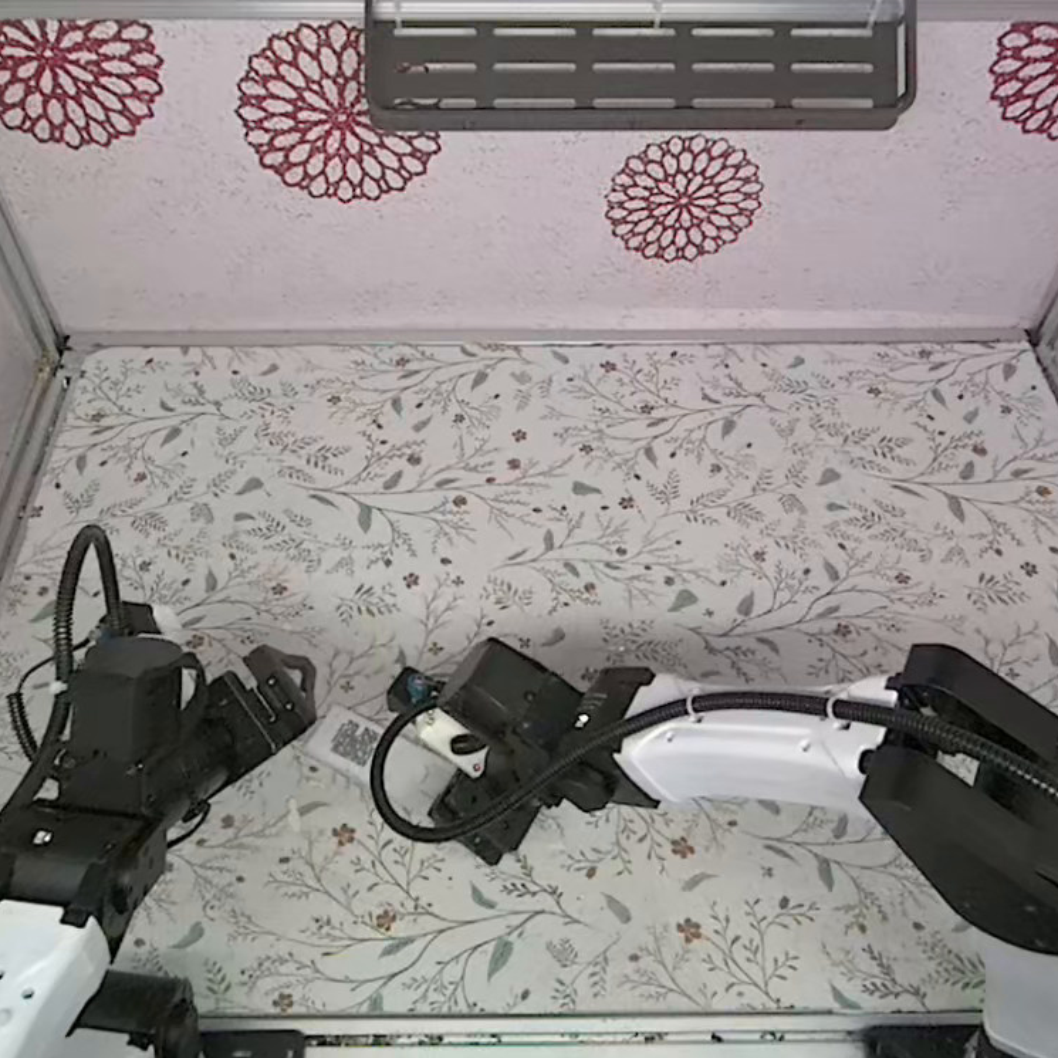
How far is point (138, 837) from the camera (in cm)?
58.3
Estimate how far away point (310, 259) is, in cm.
120.7
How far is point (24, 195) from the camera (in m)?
1.119
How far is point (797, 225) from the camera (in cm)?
116.8
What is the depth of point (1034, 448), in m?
1.136
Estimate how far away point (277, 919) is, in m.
0.833
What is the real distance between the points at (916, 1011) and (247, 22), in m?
1.000
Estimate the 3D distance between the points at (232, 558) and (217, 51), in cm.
48.9
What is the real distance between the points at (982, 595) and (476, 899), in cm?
55.5
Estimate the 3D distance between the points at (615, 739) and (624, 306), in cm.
71.6
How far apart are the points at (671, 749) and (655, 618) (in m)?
0.401
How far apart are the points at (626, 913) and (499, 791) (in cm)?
16.0
